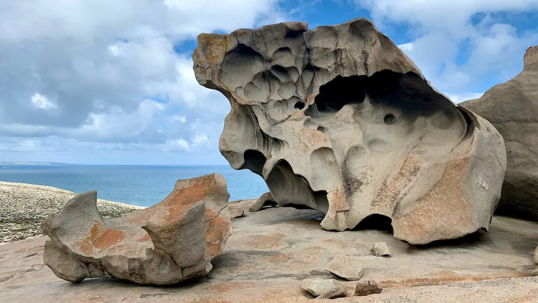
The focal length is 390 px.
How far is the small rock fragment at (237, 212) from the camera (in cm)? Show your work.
Endpoints: (229, 212), (244, 212)
True span ≈ 32.6 cm
Span in pixels = 244 - 229 = 15 px
Depth = focal length × true span / span in pixels = 390 × 32.6 / 15 = 847.6 cm
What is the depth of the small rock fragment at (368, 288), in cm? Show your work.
Endpoints: (354, 292), (382, 288)
True span ≈ 24.4 cm
Span in pixels = √((382 - 354)² + (292 - 288)²) = 28 px
Depth = focal length × true span / span in pixels = 390 × 24.4 / 28 = 339.9 cm
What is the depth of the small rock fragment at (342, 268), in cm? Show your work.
Endpoints: (329, 262), (361, 276)
True span ≈ 37.9 cm
Span in pixels = √((361 - 329)² + (276 - 262)²) = 35 px
Depth = focal length × true span / span in pixels = 390 × 37.9 / 35 = 422.3 cm
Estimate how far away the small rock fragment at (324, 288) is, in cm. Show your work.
Endpoints: (301, 288), (346, 288)
True span ≈ 39.6 cm
Span in pixels = 346 - 301 = 45 px
Depth = focal length × true span / span in pixels = 390 × 39.6 / 45 = 343.2 cm
